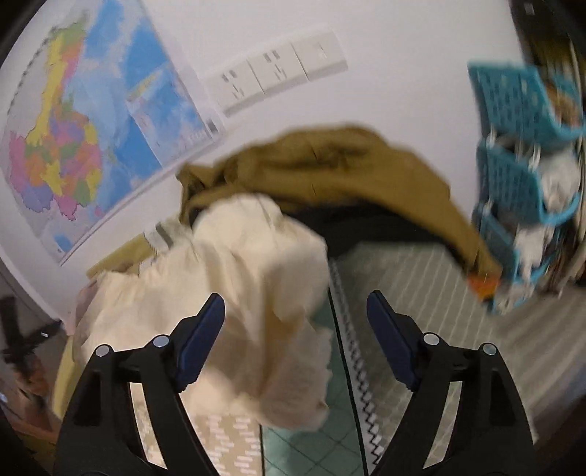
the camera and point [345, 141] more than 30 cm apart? No
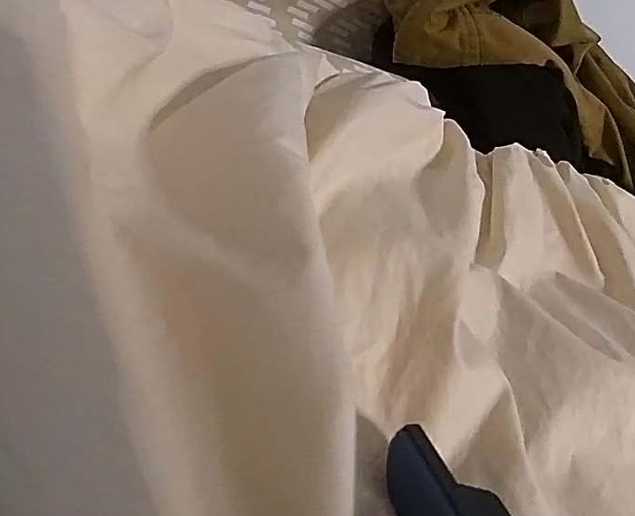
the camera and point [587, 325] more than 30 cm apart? No
